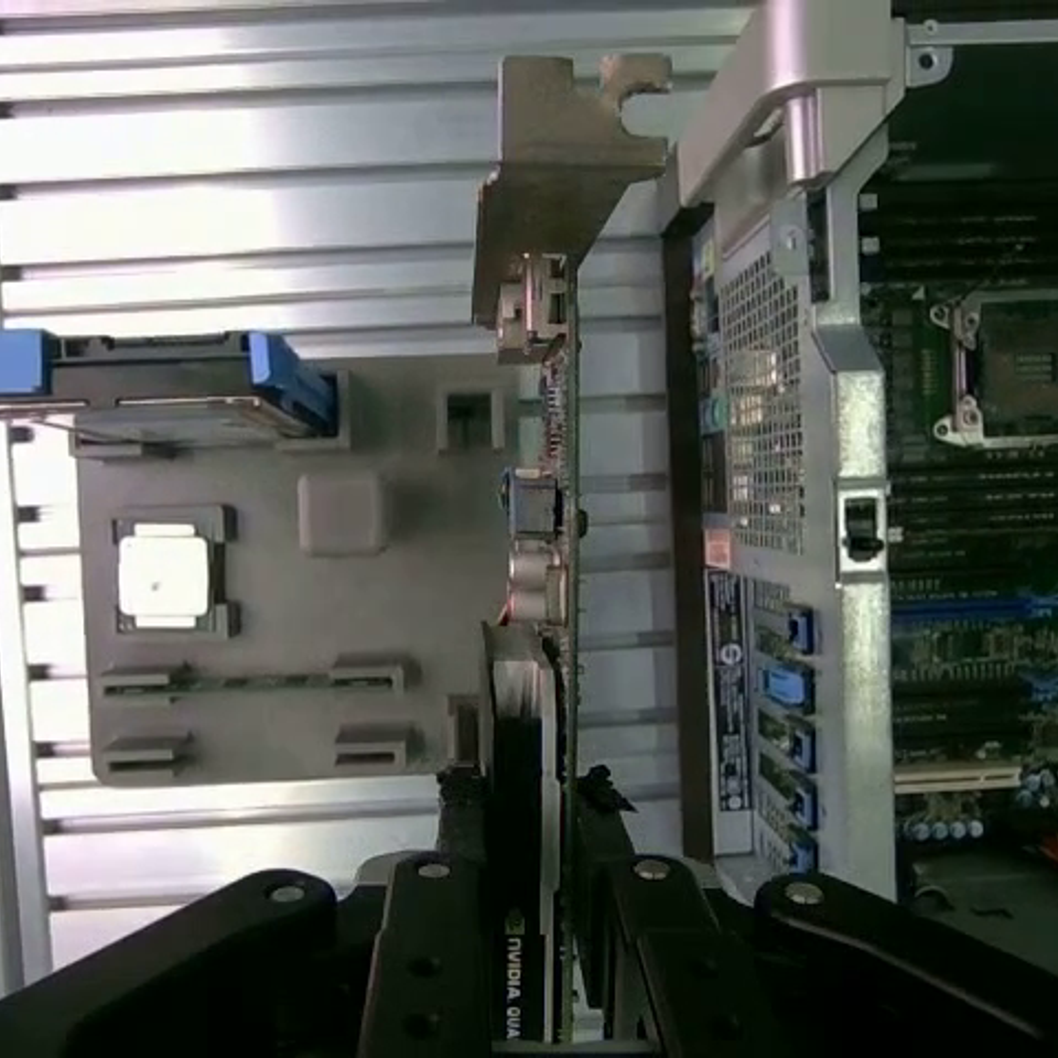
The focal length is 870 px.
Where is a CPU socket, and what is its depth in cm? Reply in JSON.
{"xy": [1034, 353], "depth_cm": 41.7}
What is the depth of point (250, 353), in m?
0.277
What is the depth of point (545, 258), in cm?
14.7
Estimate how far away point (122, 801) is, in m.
0.439
